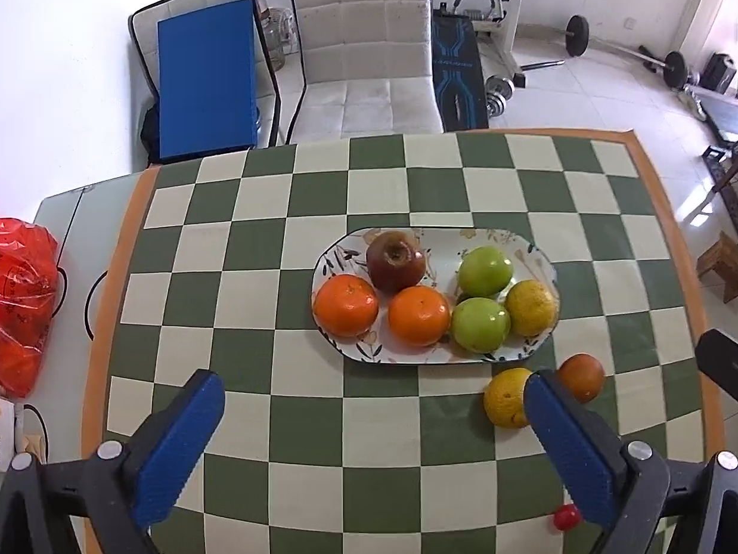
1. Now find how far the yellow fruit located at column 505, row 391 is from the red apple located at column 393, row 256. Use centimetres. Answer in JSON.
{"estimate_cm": 17.0}
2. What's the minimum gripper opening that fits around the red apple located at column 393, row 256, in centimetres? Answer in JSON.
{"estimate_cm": 5.7}
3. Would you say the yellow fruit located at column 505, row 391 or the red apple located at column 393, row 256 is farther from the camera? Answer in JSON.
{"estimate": "red apple"}
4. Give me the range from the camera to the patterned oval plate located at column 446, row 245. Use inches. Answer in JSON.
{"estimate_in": 16.3}
